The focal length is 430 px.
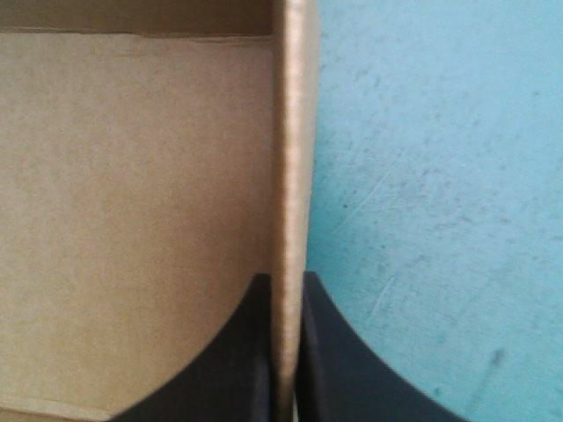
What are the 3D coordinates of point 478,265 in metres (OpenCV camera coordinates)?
(0.110, 0.041, 0.241)

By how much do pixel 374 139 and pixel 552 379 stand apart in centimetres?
16.5

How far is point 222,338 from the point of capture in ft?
0.279

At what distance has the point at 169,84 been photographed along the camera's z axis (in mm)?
172

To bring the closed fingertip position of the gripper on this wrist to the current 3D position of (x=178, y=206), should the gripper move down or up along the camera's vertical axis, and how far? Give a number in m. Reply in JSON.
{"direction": "up", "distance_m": 0.026}

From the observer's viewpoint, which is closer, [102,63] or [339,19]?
[102,63]

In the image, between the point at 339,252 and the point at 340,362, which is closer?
the point at 340,362

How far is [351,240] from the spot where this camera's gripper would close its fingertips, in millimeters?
129

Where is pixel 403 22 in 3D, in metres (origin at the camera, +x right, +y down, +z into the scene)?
(0.067, -0.091, 0.237)

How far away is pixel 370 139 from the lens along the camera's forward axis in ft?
0.794

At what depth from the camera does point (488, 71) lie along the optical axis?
23.6cm

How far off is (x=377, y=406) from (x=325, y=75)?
0.664ft

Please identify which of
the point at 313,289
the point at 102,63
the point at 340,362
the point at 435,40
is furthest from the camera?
the point at 435,40

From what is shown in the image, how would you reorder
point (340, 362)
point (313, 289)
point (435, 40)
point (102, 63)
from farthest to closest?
point (435, 40) > point (102, 63) > point (313, 289) > point (340, 362)

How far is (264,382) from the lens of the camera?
0.233 ft

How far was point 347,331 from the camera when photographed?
0.089 m

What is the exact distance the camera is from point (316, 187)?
0.245 metres

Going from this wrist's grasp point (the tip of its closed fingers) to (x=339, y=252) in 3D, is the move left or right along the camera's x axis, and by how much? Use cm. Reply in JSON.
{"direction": "right", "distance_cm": 3.2}

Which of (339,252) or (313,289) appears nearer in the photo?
(313,289)

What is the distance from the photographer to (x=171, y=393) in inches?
2.60

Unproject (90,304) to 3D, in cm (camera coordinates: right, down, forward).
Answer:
(-8.2, 4.9, 18.9)

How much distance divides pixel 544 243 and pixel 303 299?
0.639 feet

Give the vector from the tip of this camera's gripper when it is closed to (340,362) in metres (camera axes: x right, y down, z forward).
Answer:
(0.009, -0.002, -0.045)

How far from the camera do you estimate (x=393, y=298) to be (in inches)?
9.66

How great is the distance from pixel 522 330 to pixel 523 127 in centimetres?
11.1

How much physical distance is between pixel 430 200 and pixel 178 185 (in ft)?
0.463
